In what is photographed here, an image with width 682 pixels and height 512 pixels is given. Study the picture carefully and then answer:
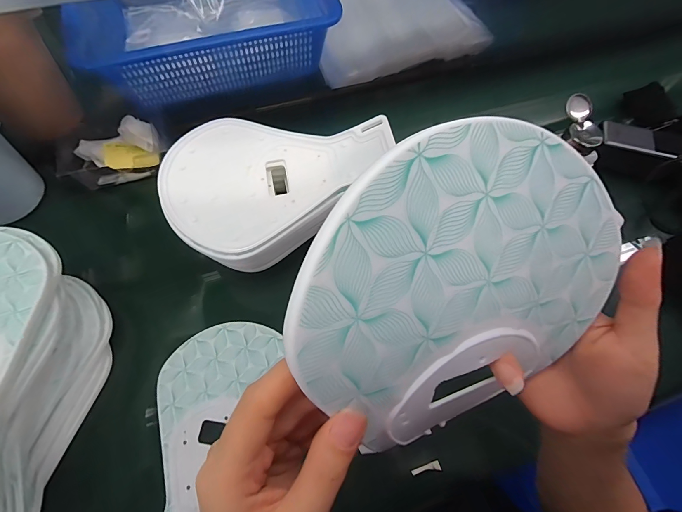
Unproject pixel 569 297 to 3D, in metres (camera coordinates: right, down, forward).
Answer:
(0.119, 0.022, 0.169)

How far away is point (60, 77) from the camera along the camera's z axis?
500 mm

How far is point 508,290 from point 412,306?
50 millimetres

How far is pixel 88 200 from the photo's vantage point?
1.836ft

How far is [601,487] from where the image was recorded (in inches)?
9.83

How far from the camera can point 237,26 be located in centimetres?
61.8

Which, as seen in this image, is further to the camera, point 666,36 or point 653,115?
point 666,36

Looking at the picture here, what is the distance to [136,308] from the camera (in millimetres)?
680

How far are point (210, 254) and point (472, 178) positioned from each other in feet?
0.918

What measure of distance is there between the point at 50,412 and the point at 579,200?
19.51 inches

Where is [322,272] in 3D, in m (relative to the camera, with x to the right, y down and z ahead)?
(-0.006, 0.006, 0.109)

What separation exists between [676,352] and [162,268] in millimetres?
918

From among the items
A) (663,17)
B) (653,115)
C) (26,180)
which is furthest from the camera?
(663,17)

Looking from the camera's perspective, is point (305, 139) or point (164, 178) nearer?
point (164, 178)

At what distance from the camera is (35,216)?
1.621 ft

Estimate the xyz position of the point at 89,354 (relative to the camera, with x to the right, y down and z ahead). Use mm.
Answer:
(-287, 112, 372)

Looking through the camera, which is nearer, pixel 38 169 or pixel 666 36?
pixel 38 169

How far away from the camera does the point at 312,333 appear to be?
0.114 metres

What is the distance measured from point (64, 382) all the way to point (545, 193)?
1.534 feet

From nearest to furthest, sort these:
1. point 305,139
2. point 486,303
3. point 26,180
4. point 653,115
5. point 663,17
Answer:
point 486,303 < point 305,139 < point 26,180 < point 653,115 < point 663,17

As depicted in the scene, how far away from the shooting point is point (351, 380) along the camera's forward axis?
13.1 cm

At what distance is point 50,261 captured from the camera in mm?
316
